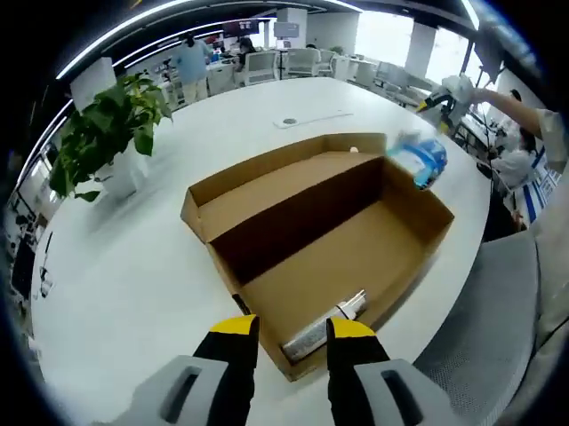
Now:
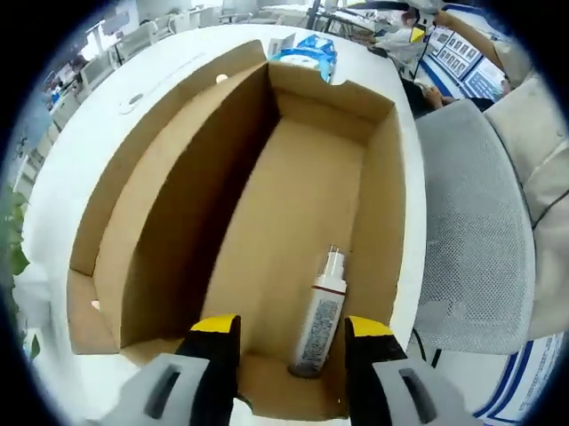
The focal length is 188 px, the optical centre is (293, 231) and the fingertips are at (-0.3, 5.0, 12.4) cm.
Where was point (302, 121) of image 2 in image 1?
[391, 208]
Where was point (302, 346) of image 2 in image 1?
[298, 337]
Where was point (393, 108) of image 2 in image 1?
[450, 222]
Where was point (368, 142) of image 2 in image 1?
[428, 242]
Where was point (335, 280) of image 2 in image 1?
[351, 310]
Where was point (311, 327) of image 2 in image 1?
[312, 329]
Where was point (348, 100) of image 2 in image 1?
[425, 206]
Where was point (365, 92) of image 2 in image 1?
[438, 204]
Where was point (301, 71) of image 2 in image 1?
[403, 173]
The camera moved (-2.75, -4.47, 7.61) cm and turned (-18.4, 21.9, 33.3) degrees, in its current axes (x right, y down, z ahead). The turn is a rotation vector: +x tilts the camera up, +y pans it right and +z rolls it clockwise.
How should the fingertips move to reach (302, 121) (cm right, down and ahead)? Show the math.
Same point in image 1: (391, 208)
Lens distortion: too large to triangulate
Depth ~ 22.0 cm
Right of the camera ~ 1.3 cm
Down from the camera ~ -14.8 cm
Offset = (right, down, depth) - fingertips = (1.3, -14.8, 22.0) - (-0.3, 5.0, 12.4) = (1.6, -19.8, 9.6) cm
Would closing now pinch that exact spot? no
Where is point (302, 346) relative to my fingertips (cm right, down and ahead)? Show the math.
Same point in image 1: (298, 337)
Lens distortion: too large to triangulate
Depth ~ 13.3 cm
Right of the camera ~ 0.8 cm
Down from the camera ~ 9.5 cm
Offset = (right, down, depth) - fingertips = (0.8, 9.5, 13.3) - (-0.3, 5.0, 12.4) = (1.1, 4.5, 0.9) cm
Would closing now pinch that exact spot? no
